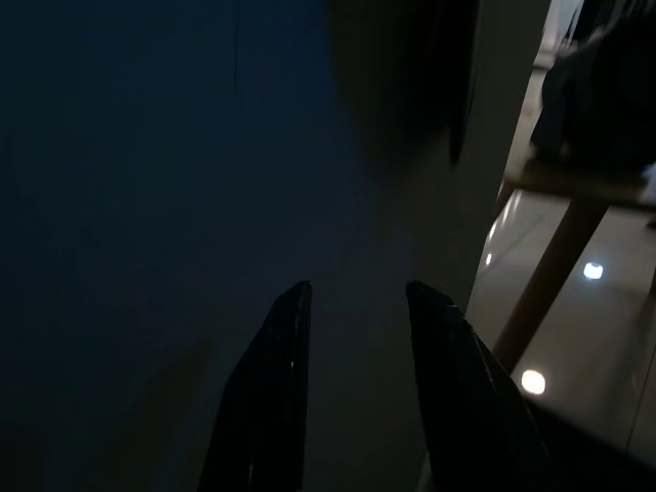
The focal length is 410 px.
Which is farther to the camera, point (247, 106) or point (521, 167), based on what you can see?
point (521, 167)

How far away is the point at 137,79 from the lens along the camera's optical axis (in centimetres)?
10.0

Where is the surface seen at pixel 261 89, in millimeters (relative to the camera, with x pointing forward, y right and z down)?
(135, -22, -52)

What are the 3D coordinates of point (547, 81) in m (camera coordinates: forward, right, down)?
(0.582, 0.308, -0.236)

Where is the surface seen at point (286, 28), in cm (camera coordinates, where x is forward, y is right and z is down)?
(13.4, -1.4, -7.1)

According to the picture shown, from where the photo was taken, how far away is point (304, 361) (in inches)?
3.45

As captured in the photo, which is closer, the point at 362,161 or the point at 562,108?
the point at 362,161

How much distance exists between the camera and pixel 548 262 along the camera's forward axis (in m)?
0.696

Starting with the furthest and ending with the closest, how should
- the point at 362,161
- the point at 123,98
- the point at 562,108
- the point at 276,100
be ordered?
the point at 562,108, the point at 362,161, the point at 276,100, the point at 123,98

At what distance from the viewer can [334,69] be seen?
0.525 feet

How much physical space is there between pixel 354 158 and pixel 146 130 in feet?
0.348

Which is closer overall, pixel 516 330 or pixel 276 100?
pixel 276 100

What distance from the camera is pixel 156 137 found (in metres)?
0.110

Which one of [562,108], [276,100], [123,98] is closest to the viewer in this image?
[123,98]

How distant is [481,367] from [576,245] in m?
0.676

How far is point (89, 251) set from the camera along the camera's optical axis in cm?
10.6

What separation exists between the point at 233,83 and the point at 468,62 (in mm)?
119

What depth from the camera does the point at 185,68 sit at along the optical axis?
4.33 inches

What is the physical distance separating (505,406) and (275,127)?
114 mm

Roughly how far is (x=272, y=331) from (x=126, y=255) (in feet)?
0.183

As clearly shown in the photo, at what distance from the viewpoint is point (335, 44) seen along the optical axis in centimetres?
15.5

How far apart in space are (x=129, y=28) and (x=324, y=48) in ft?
0.247

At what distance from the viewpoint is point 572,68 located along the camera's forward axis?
1.758ft
